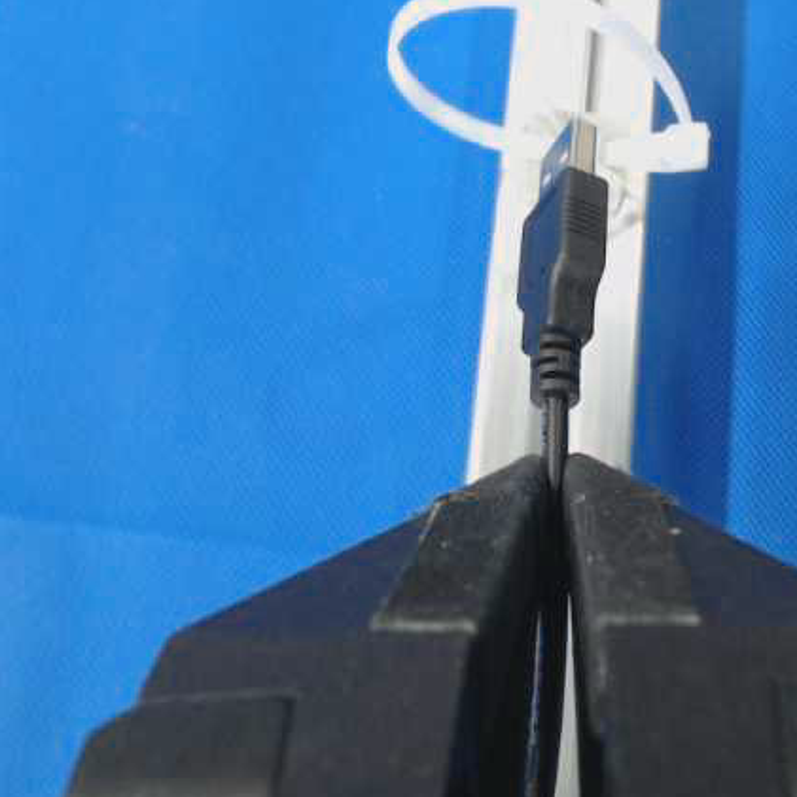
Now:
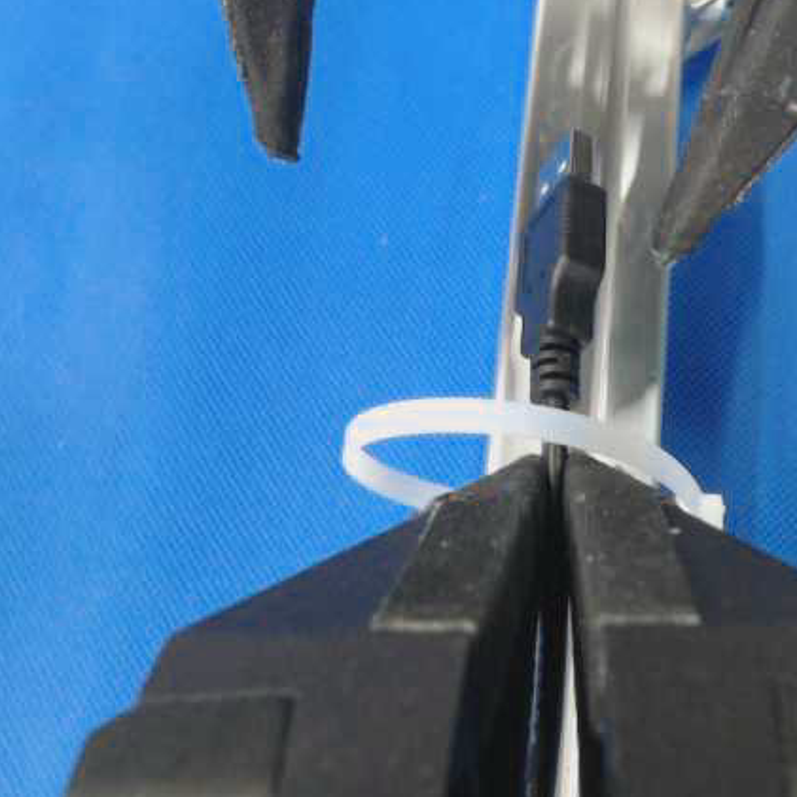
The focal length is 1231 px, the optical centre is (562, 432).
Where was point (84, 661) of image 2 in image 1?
[157, 301]
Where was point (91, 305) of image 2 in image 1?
[152, 13]
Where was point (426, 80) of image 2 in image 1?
out of view
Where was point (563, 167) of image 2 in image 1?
moved
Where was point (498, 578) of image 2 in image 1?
on the gripper
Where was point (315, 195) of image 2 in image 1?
out of view
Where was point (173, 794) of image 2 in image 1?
on the gripper
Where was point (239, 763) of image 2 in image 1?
on the gripper
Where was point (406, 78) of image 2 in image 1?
out of view
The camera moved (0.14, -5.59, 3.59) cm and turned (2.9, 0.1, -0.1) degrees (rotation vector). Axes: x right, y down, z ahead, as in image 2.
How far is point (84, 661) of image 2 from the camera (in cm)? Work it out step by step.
Same point in image 1: (157, 301)
Lens distortion: small
Without the rotation = (157, 301) rotated by (-2.9, -0.1, 0.1) degrees = (156, 363)
Parallax in y = 363 - 661 = -298 px
Pixels from centre = 363 - 432 = -69 px
Depth = (focal length × move down - pixels from centre × move ahead) / parallax = (1231 × (-5.59) - (-69) × 3.59) / (-298) = (-6881.29 - (-247.71)) / (-298) = -6633.58 / (-298) = 22.3 cm
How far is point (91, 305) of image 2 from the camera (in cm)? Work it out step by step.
Same point in image 1: (152, 13)
Lens distortion: small
Without the rotation = (152, 13) rotated by (-2.9, -0.1, 0.1) degrees = (157, 80)
Parallax in y = 80 - 305 = -225 px
Pixels from centre = 80 - 432 = -352 px
Depth = (focal length × move down - pixels from centre × move ahead) / parallax = (1231 × (-5.59) - (-352) × 3.59) / (-225) = (-6881.29 - (-1263.68)) / (-225) = -5617.61 / (-225) = 25.0 cm
